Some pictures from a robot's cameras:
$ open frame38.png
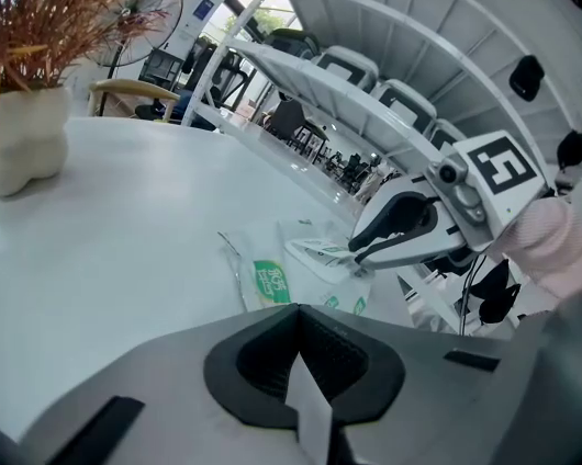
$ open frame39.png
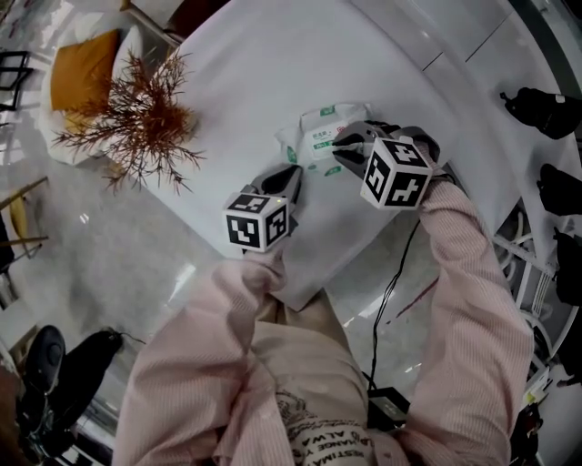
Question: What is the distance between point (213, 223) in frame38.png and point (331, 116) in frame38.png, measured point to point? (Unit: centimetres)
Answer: Roughly 115.5 cm.

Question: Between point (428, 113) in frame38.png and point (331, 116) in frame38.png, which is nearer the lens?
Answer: Point (428, 113) in frame38.png.

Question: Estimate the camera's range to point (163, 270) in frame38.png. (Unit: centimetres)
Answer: Roughly 10.4 cm.

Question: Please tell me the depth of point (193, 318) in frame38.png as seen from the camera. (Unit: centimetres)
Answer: Roughly 9.5 cm.

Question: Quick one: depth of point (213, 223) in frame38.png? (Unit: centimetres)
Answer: Roughly 17.1 cm.

